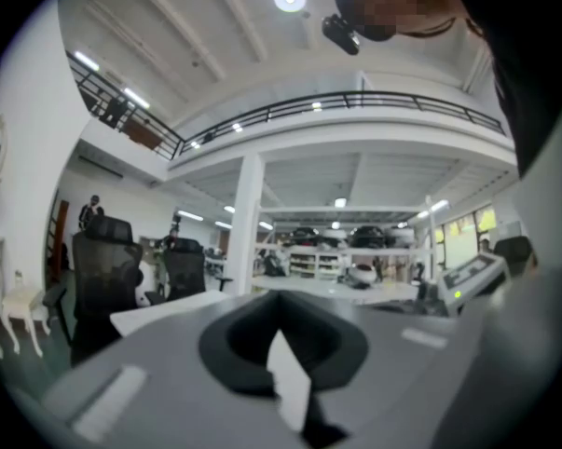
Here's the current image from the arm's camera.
Point (274, 129): less than 0.7 m from camera? Format: JSON Answer: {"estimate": false}
Point (381, 145): less than 0.91 m from camera? Format: JSON Answer: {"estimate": false}
Point (260, 235): less than 14 m from camera? Format: JSON Answer: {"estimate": true}
